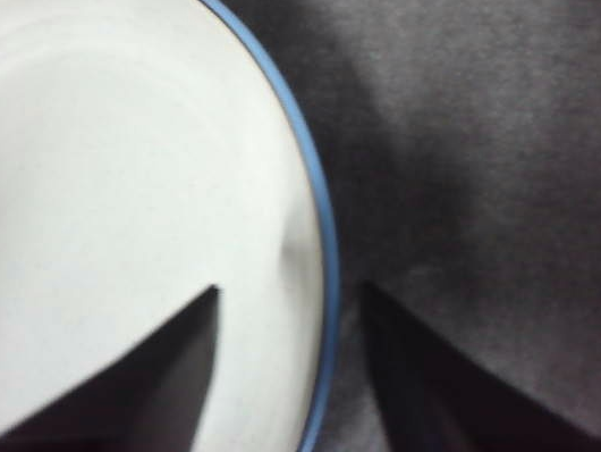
Work out how far left or right the white plate at <87, 192> is from the claw. Give it in cm. Something like 7.0 cm left.
How far above or below the gripper's pointing line is the white plate at <87, 192> in the wrist camera image in cm? Shift 0.3 cm up to line up.
Ignoring left-right and up-down, how far ahead of the fingers along the gripper's axis is the white plate at <87, 192> in cm? Estimated 5.9 cm.
